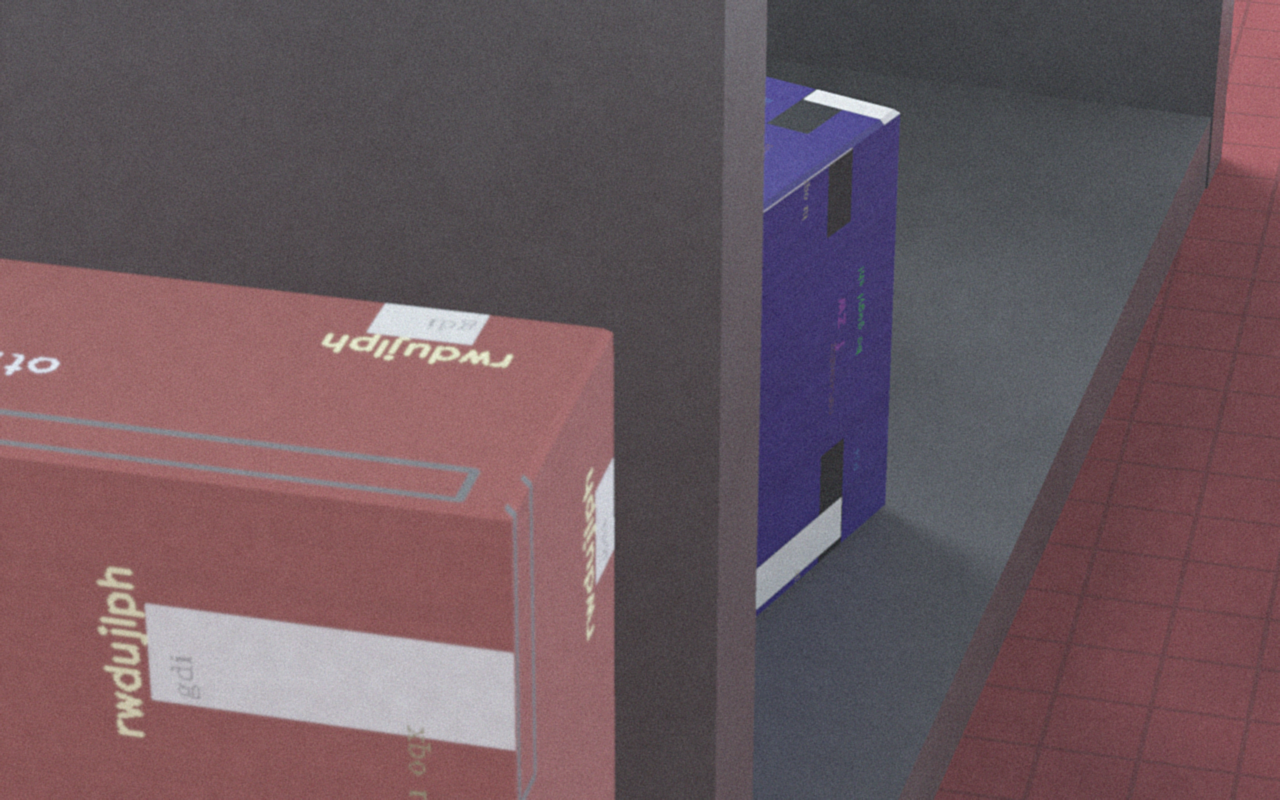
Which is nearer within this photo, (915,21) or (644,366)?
(644,366)

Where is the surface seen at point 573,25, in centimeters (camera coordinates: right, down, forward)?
(-0.7, -4.2, 41.6)

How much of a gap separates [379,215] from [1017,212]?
0.337 m

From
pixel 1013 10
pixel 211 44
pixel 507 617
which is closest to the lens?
pixel 507 617

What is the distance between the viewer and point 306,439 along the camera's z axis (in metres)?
0.335

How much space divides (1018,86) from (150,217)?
1.275 feet

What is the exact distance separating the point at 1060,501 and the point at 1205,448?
0.128 ft

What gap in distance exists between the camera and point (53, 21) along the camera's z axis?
0.437 metres

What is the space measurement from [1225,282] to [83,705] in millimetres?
456

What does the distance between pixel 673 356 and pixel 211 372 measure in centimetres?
9.6

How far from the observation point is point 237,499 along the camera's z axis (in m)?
0.330

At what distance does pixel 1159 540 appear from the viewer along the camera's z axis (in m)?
0.676

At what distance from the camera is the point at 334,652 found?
13.21 inches

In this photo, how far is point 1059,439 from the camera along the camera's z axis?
0.674 m

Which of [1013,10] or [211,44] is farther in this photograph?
[1013,10]

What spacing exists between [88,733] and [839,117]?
289 mm

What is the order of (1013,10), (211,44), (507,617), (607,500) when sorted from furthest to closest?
1. (1013,10)
2. (211,44)
3. (607,500)
4. (507,617)

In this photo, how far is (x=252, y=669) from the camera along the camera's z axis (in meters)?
0.339

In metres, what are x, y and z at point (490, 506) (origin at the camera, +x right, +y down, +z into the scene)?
(-0.013, 0.009, 0.325)

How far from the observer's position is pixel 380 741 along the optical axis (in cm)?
33.9

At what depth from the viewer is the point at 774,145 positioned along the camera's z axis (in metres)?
0.603

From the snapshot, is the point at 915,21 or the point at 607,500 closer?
the point at 607,500

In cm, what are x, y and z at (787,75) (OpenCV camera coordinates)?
(3.2, -7.0, 81.4)
